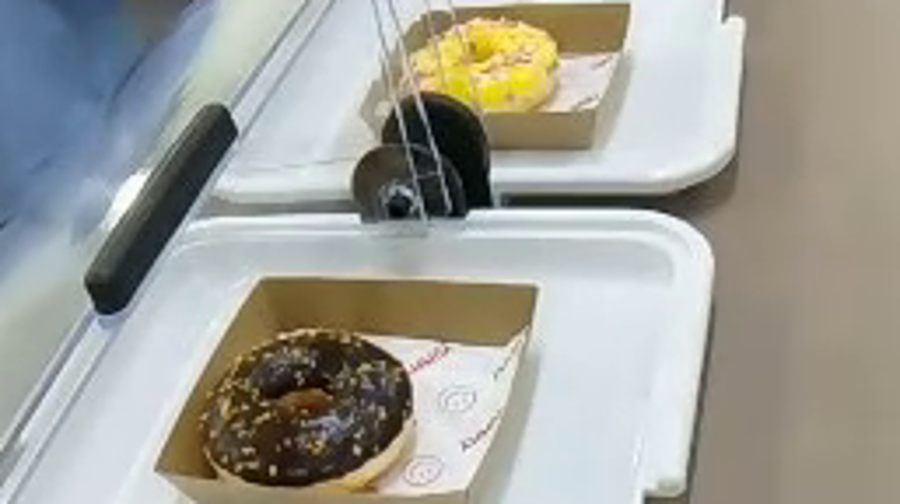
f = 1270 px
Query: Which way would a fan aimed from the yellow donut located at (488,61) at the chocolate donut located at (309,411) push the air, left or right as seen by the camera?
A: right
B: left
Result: B: left
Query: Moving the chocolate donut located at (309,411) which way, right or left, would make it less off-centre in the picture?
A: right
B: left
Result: A: right
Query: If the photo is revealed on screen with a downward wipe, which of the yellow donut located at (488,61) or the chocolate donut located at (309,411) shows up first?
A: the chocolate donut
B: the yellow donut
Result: B: the yellow donut
